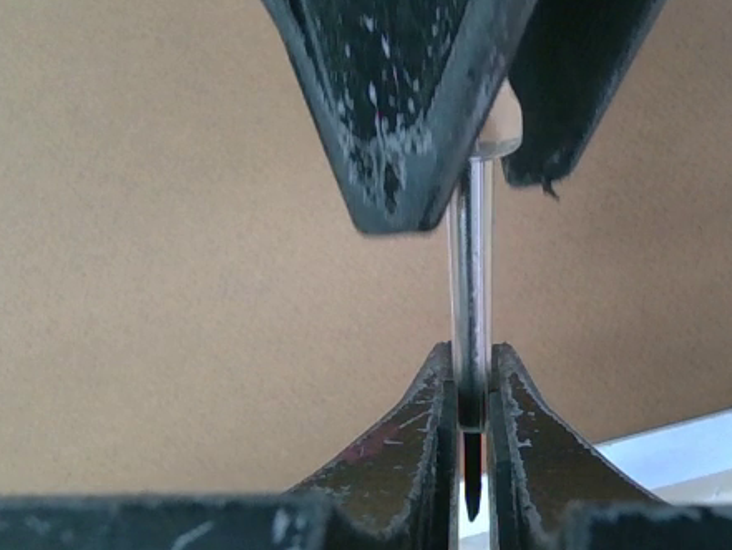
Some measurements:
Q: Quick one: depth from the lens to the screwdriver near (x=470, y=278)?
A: 0.108 m
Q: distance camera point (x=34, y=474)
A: 0.274 m
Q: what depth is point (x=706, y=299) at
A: 0.220 m
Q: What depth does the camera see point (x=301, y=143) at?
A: 0.253 m
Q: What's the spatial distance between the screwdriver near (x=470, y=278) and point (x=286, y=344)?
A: 0.153 m
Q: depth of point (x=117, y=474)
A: 0.267 m
